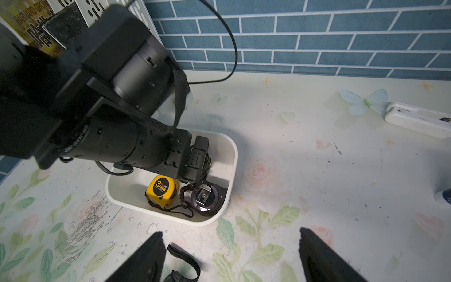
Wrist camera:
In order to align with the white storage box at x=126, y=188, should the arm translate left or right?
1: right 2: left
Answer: 2: left
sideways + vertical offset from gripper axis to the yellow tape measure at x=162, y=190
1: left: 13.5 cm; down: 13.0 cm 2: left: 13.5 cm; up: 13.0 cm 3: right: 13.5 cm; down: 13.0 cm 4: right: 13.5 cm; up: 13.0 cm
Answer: 1: left: 13.5 cm; down: 13.0 cm
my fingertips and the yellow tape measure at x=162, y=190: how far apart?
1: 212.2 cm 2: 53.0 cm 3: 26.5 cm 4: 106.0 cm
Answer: 3: 26.5 cm
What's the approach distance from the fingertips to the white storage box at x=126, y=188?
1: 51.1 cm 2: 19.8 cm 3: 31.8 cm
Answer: 2: 19.8 cm
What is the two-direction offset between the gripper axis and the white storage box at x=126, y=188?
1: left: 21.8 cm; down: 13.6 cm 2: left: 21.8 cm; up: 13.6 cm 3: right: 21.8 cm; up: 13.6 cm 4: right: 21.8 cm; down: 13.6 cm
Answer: 1: left: 21.8 cm; down: 13.6 cm
